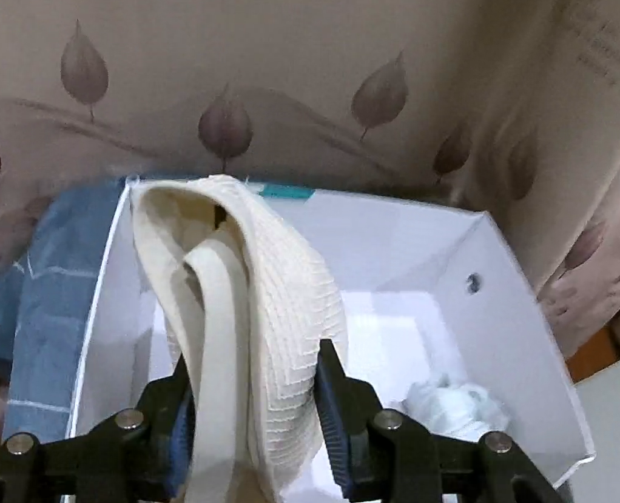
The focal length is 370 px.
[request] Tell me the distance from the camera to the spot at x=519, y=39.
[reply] 11.5 inches
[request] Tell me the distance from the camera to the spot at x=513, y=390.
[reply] 10.3 inches
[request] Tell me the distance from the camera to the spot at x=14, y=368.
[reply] 8.7 inches
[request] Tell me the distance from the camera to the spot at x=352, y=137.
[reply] 16.1 inches
